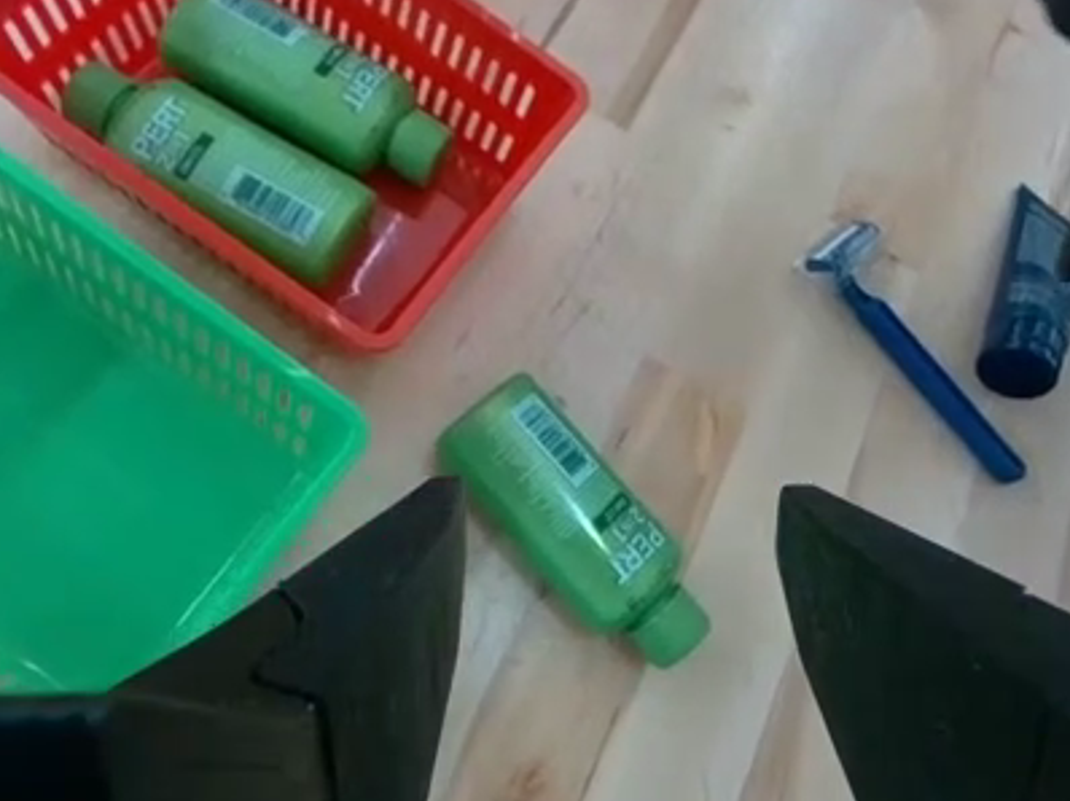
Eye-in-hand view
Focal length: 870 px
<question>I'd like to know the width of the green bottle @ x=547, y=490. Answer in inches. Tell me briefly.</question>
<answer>The real-world width of the green bottle @ x=547, y=490 is close to 1.4 in.</answer>
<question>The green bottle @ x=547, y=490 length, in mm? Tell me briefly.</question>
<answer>At its longest, the green bottle @ x=547, y=490 measures roughly 97 mm.</answer>
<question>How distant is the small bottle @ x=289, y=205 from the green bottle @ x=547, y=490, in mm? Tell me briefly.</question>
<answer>From the green bottle @ x=547, y=490 to the small bottle @ x=289, y=205 it is 117 mm.</answer>
